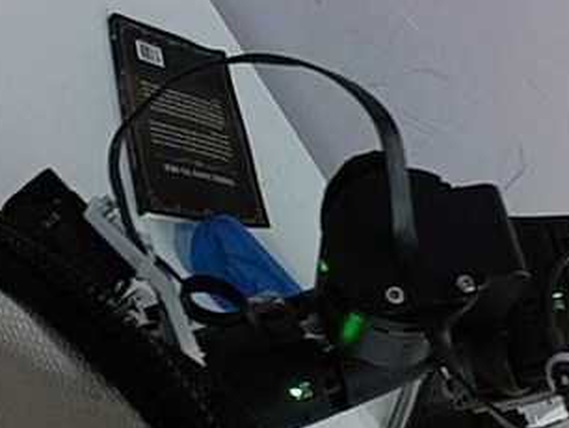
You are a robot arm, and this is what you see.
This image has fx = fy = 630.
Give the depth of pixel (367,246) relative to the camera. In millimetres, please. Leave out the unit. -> 206
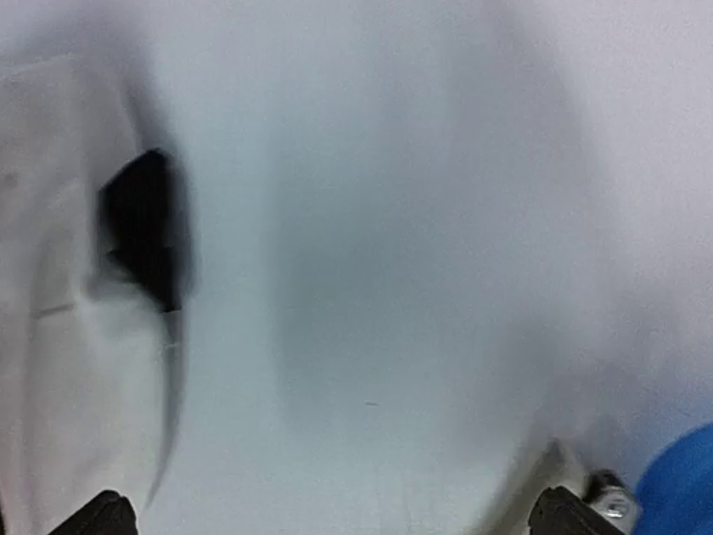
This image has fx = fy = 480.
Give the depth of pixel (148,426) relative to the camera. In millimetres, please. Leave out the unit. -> 193
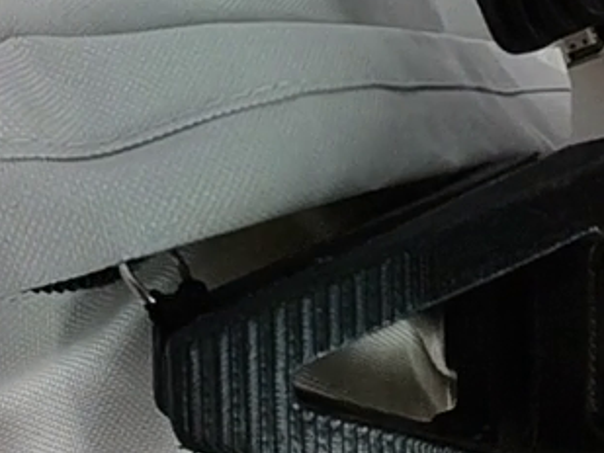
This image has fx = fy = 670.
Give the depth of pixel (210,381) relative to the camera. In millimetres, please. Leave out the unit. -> 84
